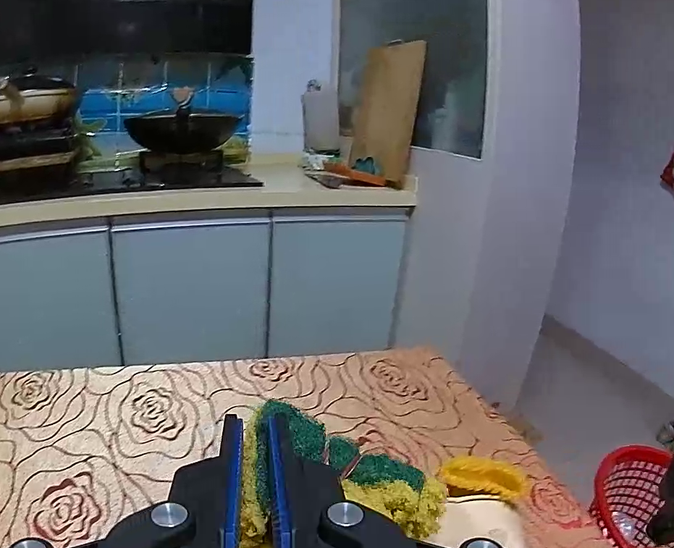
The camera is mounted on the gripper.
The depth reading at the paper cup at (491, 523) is 26.0 centimetres.
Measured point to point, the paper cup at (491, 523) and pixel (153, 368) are 36.7 centimetres apart.
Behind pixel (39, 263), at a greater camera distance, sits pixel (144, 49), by 33.1 centimetres.
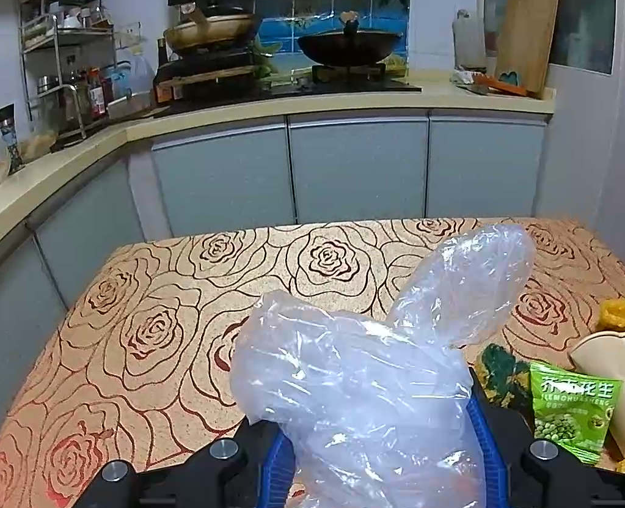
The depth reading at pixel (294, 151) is 93.1 centimetres.
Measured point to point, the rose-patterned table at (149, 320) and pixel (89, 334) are 7.2 centimetres apart.
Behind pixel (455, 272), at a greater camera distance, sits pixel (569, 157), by 72.7 centimetres.
